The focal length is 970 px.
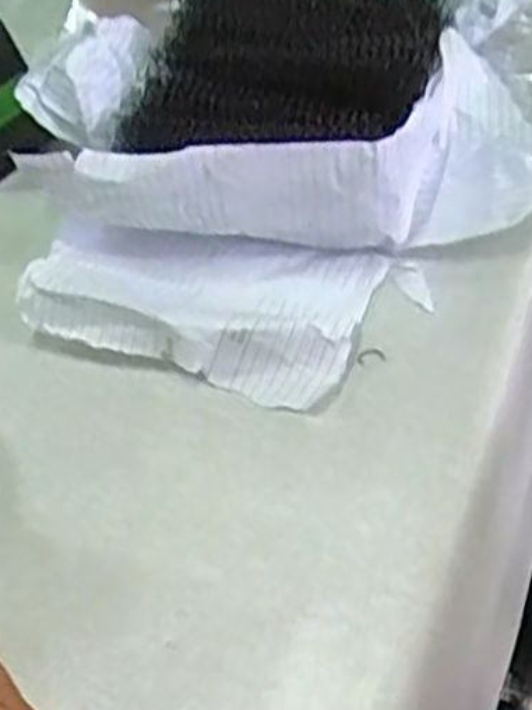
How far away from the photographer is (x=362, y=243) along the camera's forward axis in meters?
0.523

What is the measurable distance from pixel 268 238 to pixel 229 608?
21.4 cm

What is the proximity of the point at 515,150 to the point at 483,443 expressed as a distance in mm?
173

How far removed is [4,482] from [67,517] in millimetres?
40

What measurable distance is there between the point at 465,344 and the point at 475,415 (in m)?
0.044

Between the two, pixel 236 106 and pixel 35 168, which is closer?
pixel 35 168

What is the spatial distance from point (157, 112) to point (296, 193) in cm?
13.6

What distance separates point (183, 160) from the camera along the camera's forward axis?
49.1 centimetres

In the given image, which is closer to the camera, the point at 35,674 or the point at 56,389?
the point at 35,674

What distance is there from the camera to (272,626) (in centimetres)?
39.3

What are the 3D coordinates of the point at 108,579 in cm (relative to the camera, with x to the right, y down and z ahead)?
(-6.8, 9.7, 42.2)

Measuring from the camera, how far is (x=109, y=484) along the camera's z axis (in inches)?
18.02

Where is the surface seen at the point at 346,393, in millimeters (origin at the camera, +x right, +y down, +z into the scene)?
(39, 18, 467)

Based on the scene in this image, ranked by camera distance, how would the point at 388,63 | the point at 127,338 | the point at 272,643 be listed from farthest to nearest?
the point at 388,63 → the point at 127,338 → the point at 272,643

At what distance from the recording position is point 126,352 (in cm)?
49.7

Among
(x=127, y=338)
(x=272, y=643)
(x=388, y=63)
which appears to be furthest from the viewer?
(x=388, y=63)

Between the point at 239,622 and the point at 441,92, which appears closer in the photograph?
the point at 239,622

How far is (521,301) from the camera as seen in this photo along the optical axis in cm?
49.5

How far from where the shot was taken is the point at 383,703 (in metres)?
0.368

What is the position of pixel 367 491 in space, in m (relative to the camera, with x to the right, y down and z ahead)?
(0.045, 0.061, 0.432)

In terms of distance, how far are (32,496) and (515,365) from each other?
0.242 metres

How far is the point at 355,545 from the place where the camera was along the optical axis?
16.26 inches

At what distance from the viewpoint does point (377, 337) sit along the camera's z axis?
1.602 feet
